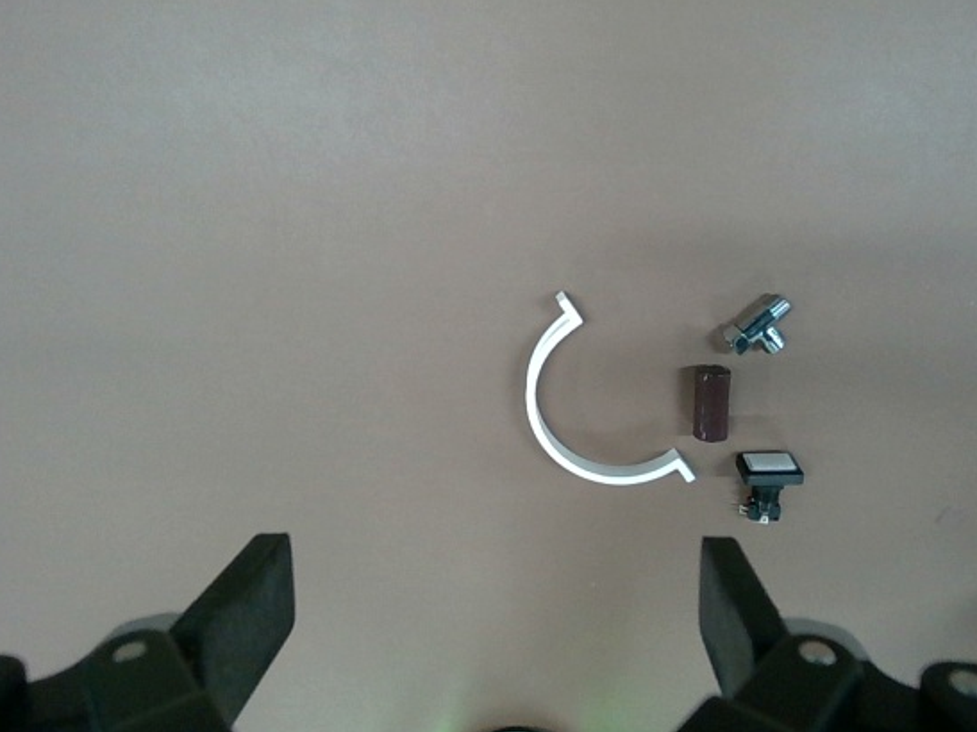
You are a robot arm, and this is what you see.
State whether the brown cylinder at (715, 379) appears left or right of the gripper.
Right
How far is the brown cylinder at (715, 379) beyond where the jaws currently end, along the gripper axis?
16.2 in
